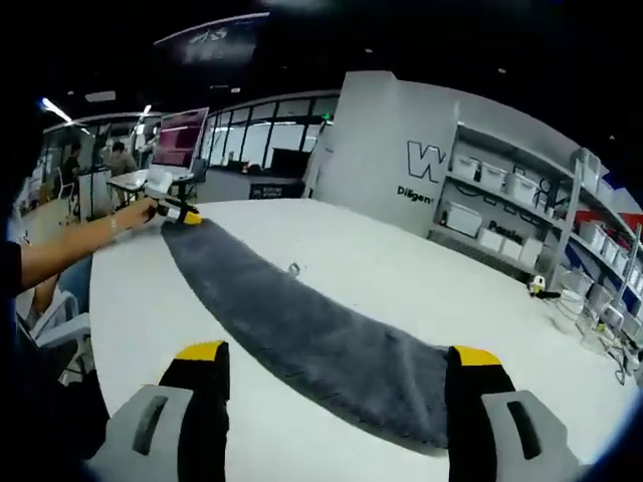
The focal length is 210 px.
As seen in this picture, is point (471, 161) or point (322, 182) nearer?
point (471, 161)

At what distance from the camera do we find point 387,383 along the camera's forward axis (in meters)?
0.208

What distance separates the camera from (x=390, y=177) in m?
2.626

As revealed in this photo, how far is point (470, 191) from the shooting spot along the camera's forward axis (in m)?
2.139

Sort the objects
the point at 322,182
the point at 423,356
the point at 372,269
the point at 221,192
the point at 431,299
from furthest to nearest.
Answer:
the point at 322,182, the point at 221,192, the point at 372,269, the point at 431,299, the point at 423,356

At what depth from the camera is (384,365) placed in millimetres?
235

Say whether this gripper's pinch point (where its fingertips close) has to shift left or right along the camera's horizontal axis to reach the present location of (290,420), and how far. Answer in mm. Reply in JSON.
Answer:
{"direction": "left", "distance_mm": 52}

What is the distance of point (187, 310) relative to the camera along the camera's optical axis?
0.247 metres

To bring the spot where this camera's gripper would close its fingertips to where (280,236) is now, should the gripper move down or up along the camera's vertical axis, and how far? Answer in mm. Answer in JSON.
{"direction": "up", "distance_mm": 95}

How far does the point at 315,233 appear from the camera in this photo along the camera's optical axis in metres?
0.695

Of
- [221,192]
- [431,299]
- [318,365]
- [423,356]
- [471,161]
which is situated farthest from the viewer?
[221,192]

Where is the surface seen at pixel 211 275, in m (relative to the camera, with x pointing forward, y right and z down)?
(0.324, -0.210, 0.044)

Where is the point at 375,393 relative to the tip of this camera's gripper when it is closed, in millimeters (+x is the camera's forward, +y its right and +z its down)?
(66, 35, 103)

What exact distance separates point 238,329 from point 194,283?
134 millimetres

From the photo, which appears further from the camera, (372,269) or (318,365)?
(372,269)

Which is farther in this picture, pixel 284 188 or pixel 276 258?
pixel 284 188

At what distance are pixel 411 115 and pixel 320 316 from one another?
2917mm

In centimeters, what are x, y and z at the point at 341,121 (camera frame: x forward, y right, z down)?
(262.4, 11.5, -184.1)

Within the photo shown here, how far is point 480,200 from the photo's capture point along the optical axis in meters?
2.098

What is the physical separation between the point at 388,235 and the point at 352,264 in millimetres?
431

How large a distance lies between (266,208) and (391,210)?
2.169m

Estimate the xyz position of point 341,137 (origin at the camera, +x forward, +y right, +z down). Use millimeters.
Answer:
(2693, 114, -1596)

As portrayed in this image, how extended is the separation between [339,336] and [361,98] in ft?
10.289

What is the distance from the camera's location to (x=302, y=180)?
2.769m

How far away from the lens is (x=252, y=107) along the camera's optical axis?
4.282 m

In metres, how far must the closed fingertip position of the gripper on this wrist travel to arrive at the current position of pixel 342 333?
0.163

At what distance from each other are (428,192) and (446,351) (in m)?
2.565
